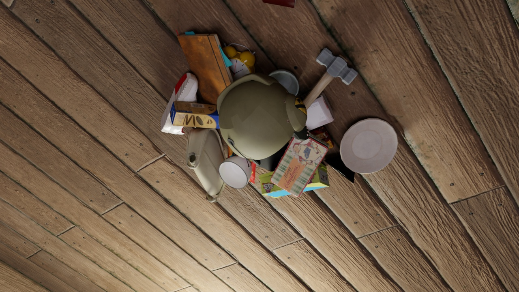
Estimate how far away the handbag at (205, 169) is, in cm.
130.2
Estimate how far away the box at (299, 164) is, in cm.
117.8
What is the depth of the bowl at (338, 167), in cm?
125.8
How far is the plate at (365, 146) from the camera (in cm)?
119.7
